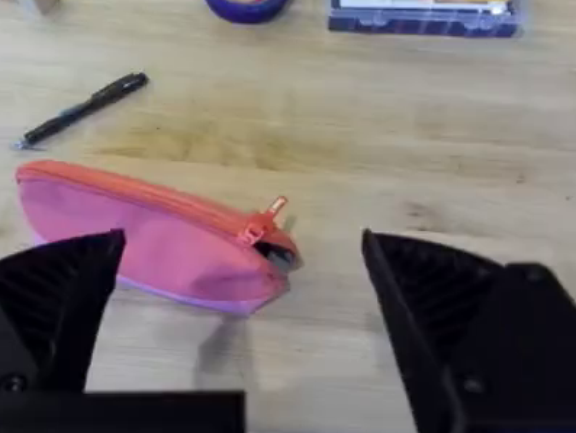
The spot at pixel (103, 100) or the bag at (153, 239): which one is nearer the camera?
That would be the bag at (153, 239).
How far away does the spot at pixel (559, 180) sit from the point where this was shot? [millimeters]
510 mm from the camera.
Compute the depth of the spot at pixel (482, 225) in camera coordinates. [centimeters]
I'd say 49.1 cm.
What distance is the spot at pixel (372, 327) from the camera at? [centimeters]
Looks like 45.4 cm.
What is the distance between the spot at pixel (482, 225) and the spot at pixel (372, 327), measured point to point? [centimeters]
It comes to 13.8 cm.
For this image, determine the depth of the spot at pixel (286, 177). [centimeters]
Its depth is about 49.0 cm.
